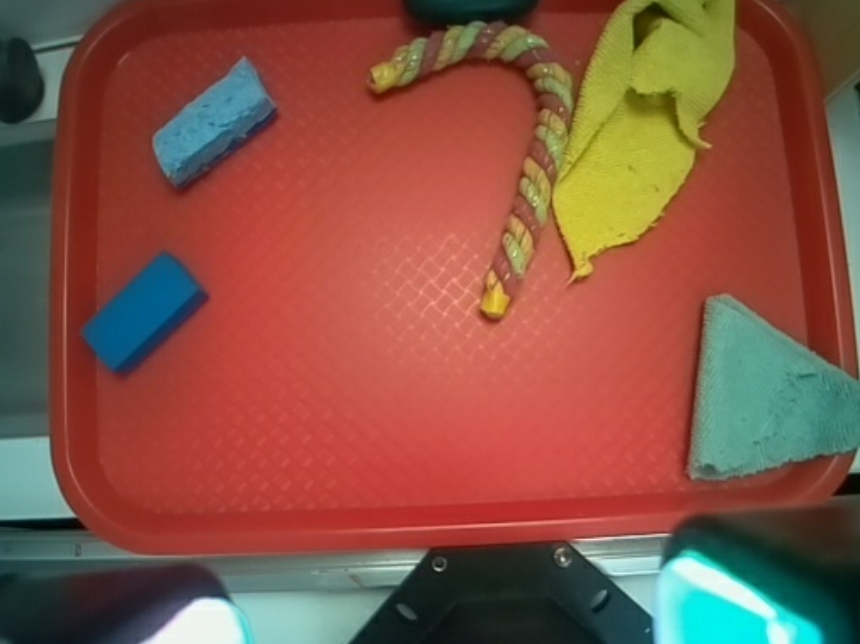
[request] How long is the blue sponge @ (218, 121) in actual size?
[reply] 6.4 cm
[request] How wide is the blue sponge @ (218, 121) where the fingers would close on it?
[reply] 3.0 cm
[request] Need depth of the blue sponge @ (218, 121) from the camera.
[reply] 27.0 cm
